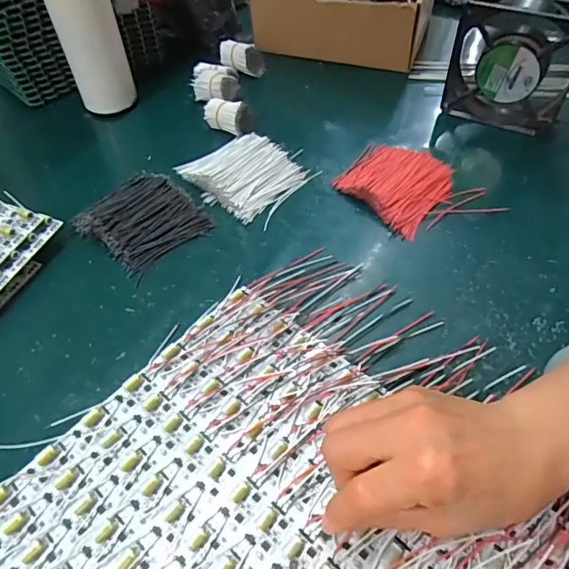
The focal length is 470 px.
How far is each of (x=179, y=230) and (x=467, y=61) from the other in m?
0.343

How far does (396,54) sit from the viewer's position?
0.566 metres

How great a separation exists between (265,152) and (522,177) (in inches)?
10.90

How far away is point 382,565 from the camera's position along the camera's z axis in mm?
264

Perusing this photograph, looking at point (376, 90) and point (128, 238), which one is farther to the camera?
point (376, 90)

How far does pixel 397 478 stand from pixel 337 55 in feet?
1.749

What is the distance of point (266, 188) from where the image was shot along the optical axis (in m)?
0.457

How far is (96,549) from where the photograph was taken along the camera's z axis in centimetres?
27.6

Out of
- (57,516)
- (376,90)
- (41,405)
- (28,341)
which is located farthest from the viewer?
(376,90)

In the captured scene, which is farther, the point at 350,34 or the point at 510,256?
the point at 350,34

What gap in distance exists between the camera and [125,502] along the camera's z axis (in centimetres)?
29.0

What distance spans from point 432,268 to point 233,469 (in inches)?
9.13

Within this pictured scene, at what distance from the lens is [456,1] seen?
2.198ft

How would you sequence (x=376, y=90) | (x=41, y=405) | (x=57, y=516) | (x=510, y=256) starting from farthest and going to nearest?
(x=376, y=90)
(x=510, y=256)
(x=41, y=405)
(x=57, y=516)

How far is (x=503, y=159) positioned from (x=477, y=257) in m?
0.177

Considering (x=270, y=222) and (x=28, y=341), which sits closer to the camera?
(x=28, y=341)

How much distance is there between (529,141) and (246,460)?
0.446 m

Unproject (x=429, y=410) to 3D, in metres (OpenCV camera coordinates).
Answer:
(0.073, 0.064, 0.236)

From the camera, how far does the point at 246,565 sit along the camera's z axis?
0.882ft

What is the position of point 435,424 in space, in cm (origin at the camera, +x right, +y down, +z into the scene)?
(7.4, 6.9, 22.8)

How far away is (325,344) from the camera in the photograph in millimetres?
354

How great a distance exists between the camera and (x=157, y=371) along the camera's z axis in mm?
346

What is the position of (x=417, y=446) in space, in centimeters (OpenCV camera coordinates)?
(6.3, 7.7, 21.9)
